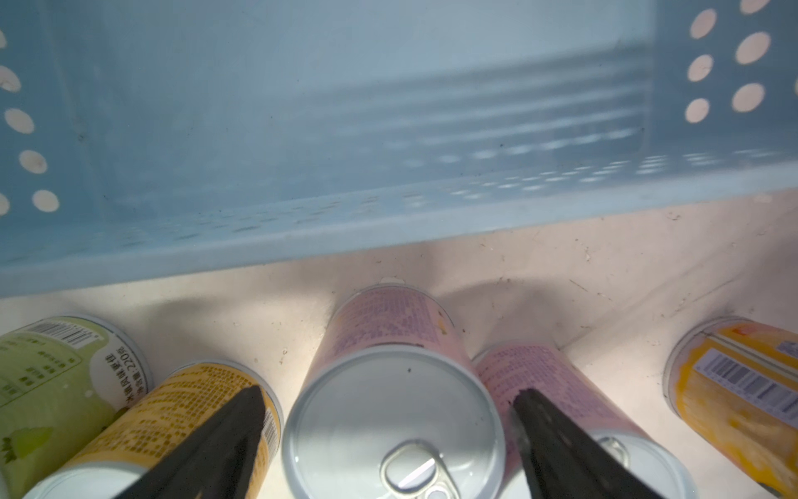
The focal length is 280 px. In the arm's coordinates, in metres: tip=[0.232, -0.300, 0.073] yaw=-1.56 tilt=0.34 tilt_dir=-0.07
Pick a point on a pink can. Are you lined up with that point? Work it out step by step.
Pink can: pixel (393, 415)
Spot straight below the gripper: (392, 404)
Error right in the image ≈ 0.001 m
Error up in the image ≈ -0.002 m
Image right, in the arm's axes = (cos(yaw), sin(yaw)) = (cos(-1.56), sin(-1.56)) = (0.011, -1.000)
Image up, in the arm's axes = (-sin(yaw), cos(yaw)) = (1.000, 0.011)
Move = error right × image right + error up × image up = 0.001 × (0.011, -1.000) + (-0.002) × (1.000, 0.011) = (-0.002, -0.001) m
New position = tip + move = (0.232, -0.300) + (-0.002, -0.001) = (0.230, -0.301) m
Distance to move = √((-0.002)² + (-0.001)²) = 0.002 m
Lined up (within 0.02 m)? 0.002 < 0.02, so yes
